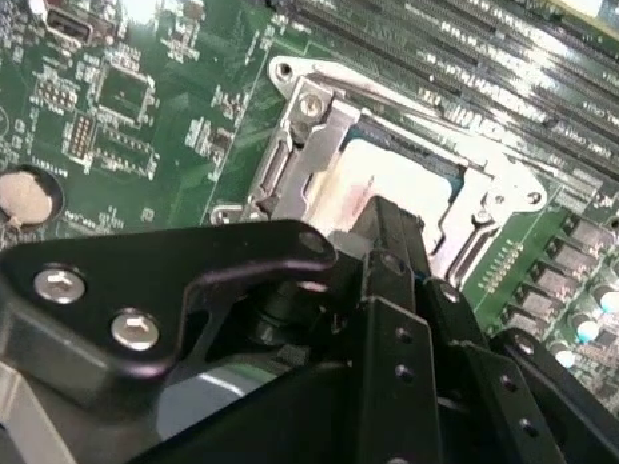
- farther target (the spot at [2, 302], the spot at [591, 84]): spot at [591, 84]
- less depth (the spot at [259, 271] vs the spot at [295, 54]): spot at [259, 271]
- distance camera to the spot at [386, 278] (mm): 117
